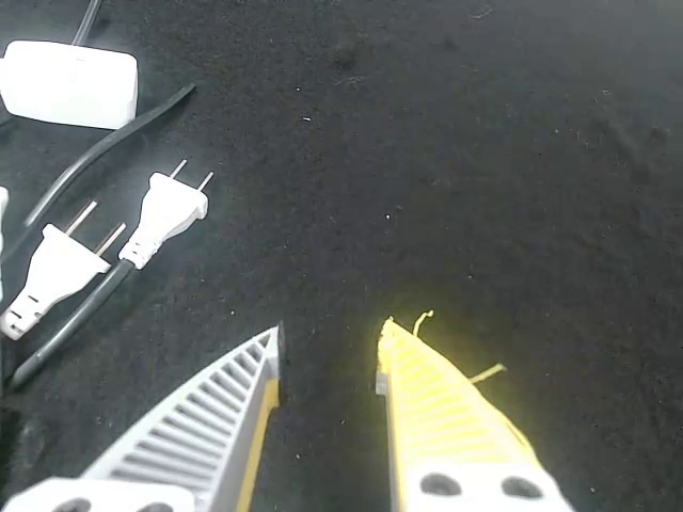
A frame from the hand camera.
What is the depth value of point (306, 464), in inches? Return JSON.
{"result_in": 6.8}
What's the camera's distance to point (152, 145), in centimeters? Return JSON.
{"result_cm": 22.1}
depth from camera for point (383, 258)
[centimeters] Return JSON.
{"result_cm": 21.8}
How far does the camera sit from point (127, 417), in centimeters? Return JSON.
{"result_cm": 16.8}
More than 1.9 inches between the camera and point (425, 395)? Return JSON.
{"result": true}
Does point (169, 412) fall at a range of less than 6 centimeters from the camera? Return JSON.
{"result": false}
